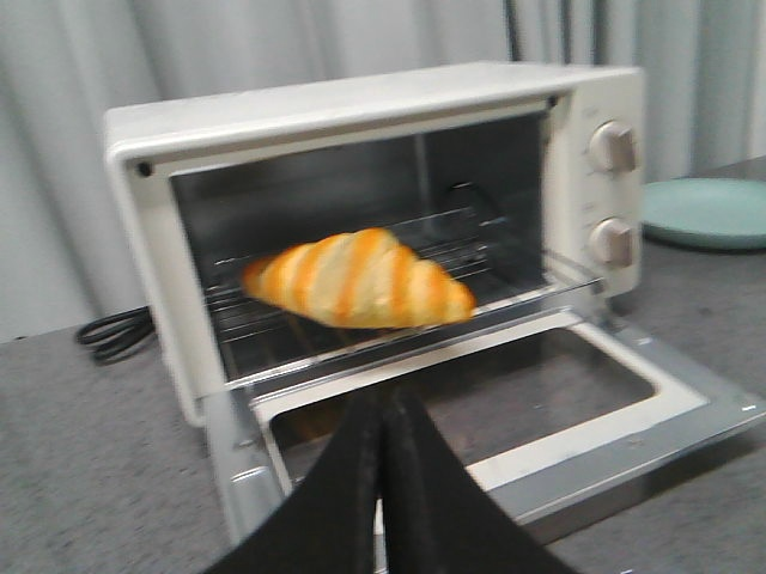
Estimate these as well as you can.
<question>how far is the bread in front of gripper along the direction its pointing
1: 0.21 meters
2: 0.12 meters</question>
<answer>1</answer>
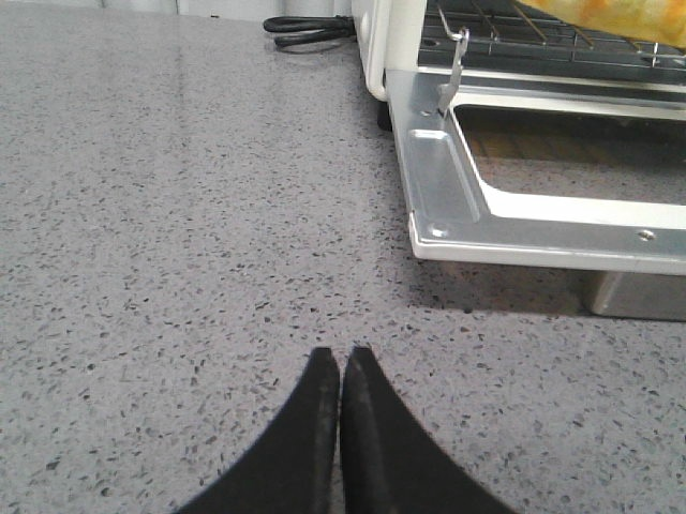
<question>how far is the bread in front of gripper along the direction its pointing
1: 0.29 meters
2: 0.17 meters
3: 0.10 meters
4: 0.06 meters</question>
<answer>2</answer>
